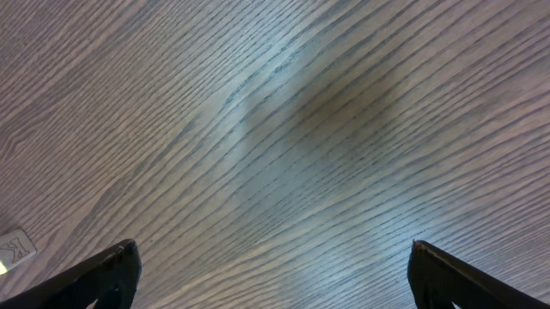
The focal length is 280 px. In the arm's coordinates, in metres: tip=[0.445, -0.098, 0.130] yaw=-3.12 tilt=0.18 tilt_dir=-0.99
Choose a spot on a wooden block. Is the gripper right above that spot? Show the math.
Wooden block: pixel (18, 250)
Spot straight below the gripper: (289, 150)
Error right in the image ≈ -0.262 m
Error up in the image ≈ -0.108 m
Image right, in the arm's axes = (cos(yaw), sin(yaw)) = (cos(-3.12), sin(-3.12)) = (-1.000, -0.022)
Image up, in the arm's axes = (-sin(yaw), cos(yaw)) = (0.022, -1.000)
Move = error right × image right + error up × image up = -0.262 × (-1.000, -0.022) + (-0.108) × (0.022, -1.000) = (0.260, 0.114) m
New position = tip + move = (0.445, -0.098) + (0.260, 0.114) = (0.705, 0.016) m
Length of the move = √(0.260² + 0.114²) = 0.284 m
Lined up (within 0.02 m)? 0.284 ≥ 0.02, so no
